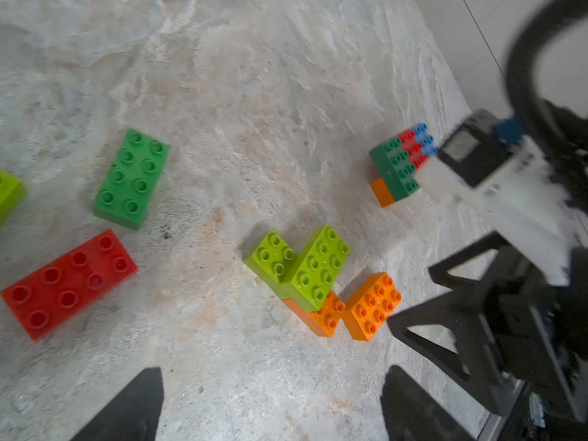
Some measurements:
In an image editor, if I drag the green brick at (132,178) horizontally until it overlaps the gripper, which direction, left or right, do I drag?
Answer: Right
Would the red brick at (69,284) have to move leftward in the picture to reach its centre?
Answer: No
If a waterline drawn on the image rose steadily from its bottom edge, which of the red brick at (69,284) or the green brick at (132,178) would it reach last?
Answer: The green brick
